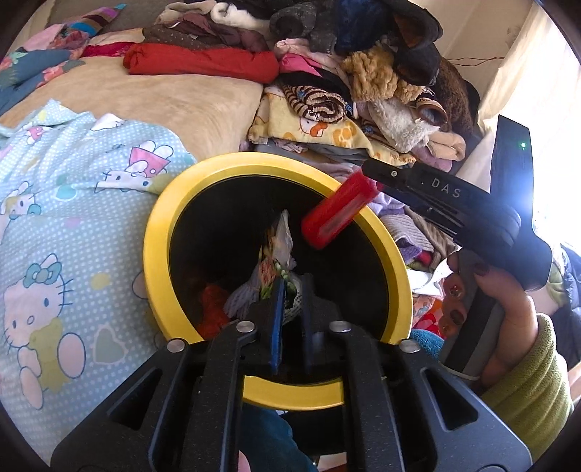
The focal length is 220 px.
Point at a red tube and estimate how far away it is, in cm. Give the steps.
Position in the image: (337, 212)
Opposite edges: (327, 198), (351, 222)
Span in pixels = √((351 − 327)² + (222 − 198)²) = 34 px
Real span ≈ 3.4 cm
Depth = focal length × real span ÷ span in pixels = 220 × 3.4 ÷ 34 = 22.0 cm
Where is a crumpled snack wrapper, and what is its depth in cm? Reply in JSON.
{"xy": [277, 243], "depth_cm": 13.7}
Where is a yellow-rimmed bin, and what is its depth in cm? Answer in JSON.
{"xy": [156, 232], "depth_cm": 14.4}
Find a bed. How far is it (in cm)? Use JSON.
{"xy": [152, 97], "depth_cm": 34.8}
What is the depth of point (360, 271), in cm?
28.3
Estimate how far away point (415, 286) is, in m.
0.478
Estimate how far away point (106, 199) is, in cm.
16.8
